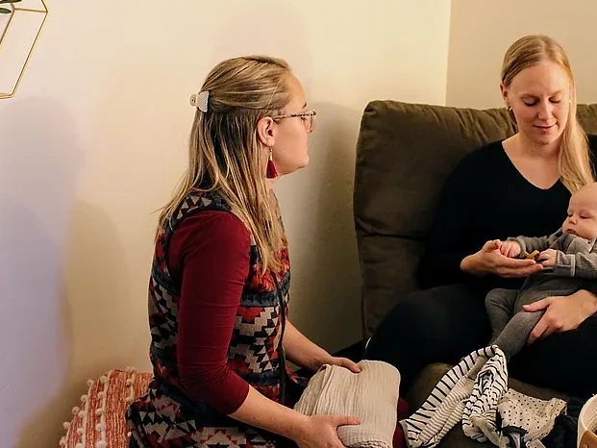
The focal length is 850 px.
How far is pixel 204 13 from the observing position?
1929 mm

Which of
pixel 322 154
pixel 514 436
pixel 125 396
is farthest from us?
pixel 322 154

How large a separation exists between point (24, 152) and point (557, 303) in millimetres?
1105

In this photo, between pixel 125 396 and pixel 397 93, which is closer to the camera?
pixel 125 396

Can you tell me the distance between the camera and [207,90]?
4.89ft

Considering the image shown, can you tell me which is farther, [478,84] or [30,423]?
[478,84]

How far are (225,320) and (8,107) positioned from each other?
612 mm

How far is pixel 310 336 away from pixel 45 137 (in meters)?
1.10

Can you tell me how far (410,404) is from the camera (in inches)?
68.1

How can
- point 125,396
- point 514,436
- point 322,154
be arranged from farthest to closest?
point 322,154 → point 125,396 → point 514,436

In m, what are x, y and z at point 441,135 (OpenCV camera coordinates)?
(0.37, -0.23, 2.21)

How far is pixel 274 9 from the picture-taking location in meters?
2.10

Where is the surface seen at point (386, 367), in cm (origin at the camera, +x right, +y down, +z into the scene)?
(18, 29, 171)

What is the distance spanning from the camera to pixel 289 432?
1.47 meters

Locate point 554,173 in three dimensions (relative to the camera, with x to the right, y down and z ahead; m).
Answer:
(0.60, -0.12, 1.97)

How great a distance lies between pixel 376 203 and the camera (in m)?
2.19

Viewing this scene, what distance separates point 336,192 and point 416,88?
0.46 metres

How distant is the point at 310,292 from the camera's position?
246 cm

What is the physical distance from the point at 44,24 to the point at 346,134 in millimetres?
1010

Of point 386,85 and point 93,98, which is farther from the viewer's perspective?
point 386,85

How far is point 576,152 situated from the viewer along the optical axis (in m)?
1.94

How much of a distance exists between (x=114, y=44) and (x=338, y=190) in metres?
0.90

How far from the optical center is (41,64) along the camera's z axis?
5.43ft
